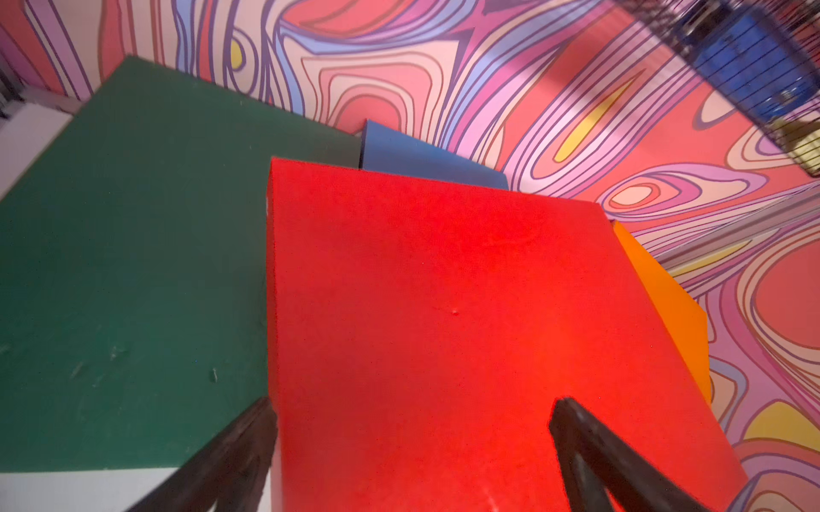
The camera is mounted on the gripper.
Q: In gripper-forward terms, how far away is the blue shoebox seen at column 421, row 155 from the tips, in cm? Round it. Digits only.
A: 39
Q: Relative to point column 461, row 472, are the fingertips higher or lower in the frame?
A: Higher.
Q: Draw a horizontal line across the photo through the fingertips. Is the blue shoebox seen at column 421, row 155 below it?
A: No.
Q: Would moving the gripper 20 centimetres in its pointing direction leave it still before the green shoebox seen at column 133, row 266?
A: No.
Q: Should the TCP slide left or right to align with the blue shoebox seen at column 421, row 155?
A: right
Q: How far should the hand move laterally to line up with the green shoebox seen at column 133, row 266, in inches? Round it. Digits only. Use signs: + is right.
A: -8
